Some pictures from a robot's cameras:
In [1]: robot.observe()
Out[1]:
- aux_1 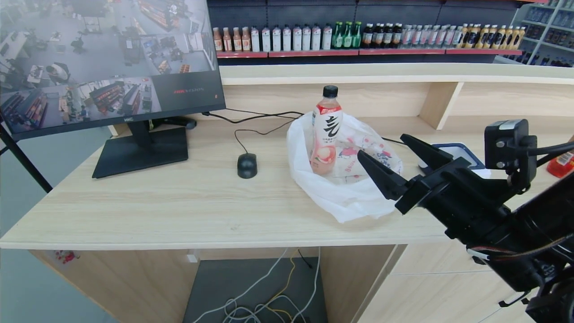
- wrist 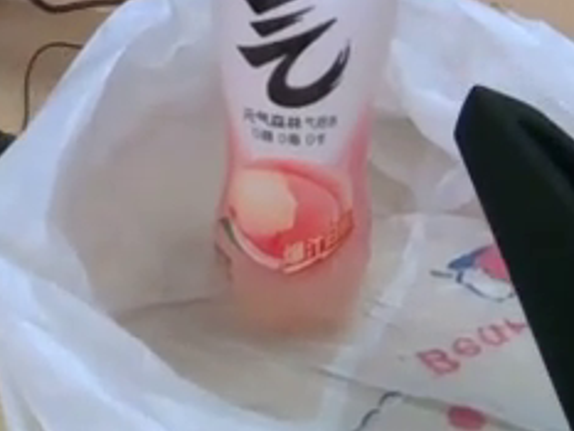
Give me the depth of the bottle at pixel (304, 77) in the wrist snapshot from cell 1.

0.290 m

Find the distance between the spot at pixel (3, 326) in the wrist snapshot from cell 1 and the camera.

0.252 m

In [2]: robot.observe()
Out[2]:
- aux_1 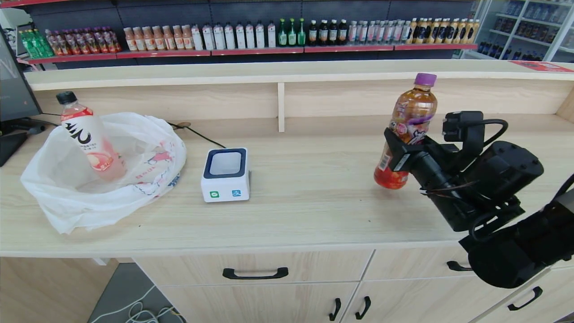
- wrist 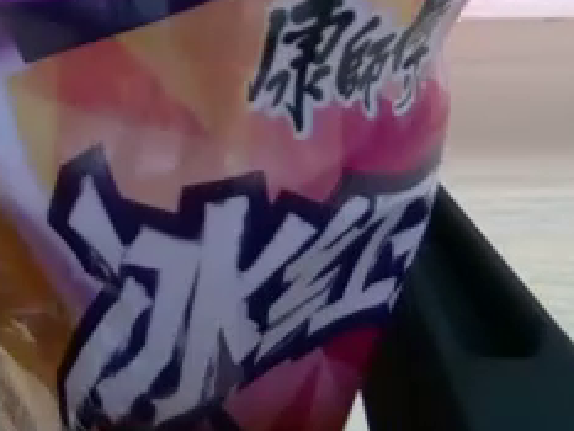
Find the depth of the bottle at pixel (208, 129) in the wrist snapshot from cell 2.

0.066 m

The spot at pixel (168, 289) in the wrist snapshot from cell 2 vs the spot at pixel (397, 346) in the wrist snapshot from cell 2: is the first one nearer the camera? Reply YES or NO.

YES

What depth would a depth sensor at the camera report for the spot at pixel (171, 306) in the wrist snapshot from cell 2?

0.075 m

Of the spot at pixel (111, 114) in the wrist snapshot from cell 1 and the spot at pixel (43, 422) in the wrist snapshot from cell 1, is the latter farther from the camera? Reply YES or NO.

NO

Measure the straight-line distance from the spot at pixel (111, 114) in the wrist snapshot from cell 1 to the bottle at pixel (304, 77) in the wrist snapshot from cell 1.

0.086 m

